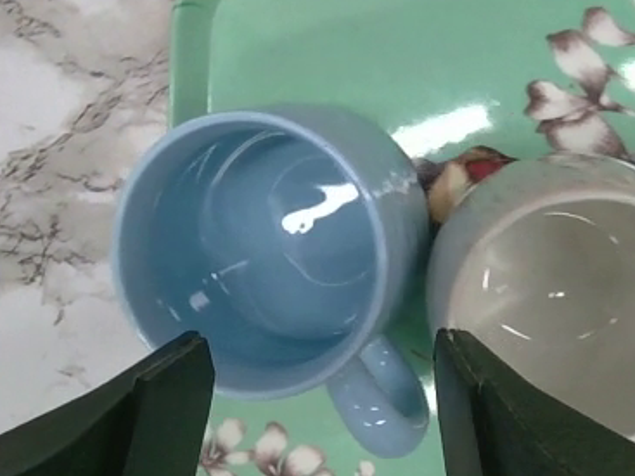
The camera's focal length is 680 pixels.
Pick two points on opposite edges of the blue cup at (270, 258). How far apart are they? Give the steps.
Actual span ≈ 8.9 cm
Endpoints: (270, 109), (270, 398)
Span in pixels = 398 - 109 = 289 px
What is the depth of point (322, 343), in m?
0.278
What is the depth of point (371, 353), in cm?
22.2
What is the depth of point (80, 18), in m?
0.300
